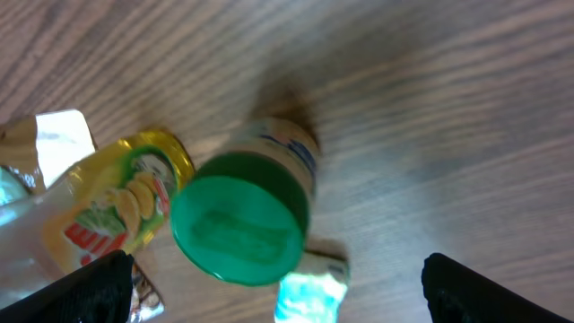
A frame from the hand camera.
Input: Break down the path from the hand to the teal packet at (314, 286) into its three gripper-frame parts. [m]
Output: Right: 0.022 metres, then down: 0.108 metres, then forward: 0.089 metres
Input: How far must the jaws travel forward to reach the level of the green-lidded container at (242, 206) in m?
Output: 0.035 metres
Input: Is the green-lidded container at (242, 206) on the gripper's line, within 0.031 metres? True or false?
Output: True
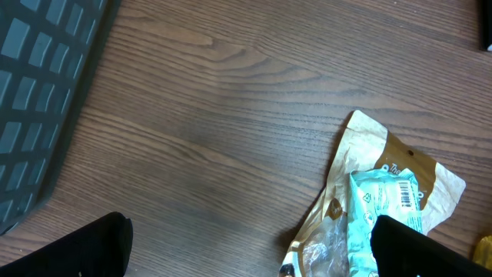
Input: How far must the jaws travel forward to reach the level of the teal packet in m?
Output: 0.121 metres
